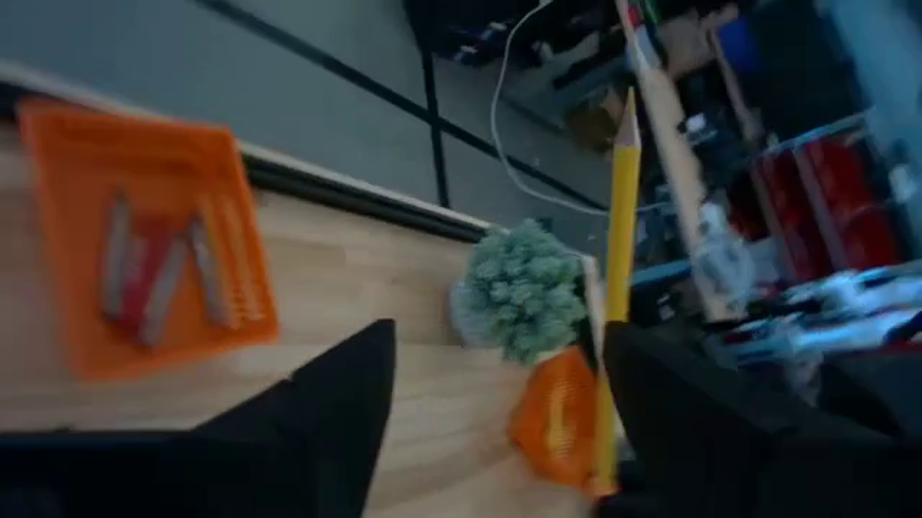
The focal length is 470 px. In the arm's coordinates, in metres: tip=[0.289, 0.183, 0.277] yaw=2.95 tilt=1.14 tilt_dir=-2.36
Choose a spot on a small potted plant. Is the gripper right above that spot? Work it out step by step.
Small potted plant: at (516, 302)
Where the gripper would land: (108, 448)
Error right in the image ≈ 0.264 m
Error up in the image ≈ 0.149 m
Image right, in the arm's axes = (cos(yaw), sin(yaw)) = (cos(2.95), sin(2.95)) = (-0.982, 0.190)
Image up, in the arm's axes = (-sin(yaw), cos(yaw)) = (-0.190, -0.982)
Move = error right * image right + error up * image up = 0.264 * (-0.982, 0.190) + 0.149 * (-0.190, -0.982) = (-0.288, -0.096) m
New position = tip + move = (0.289, 0.183) + (-0.288, -0.096) = (0.001, 0.087) m
Distance to move = sqrt((-0.288)^2 + (-0.096)^2) = 0.304 m
Lined up (within 0.02 m)? 0.304 >= 0.02, so no
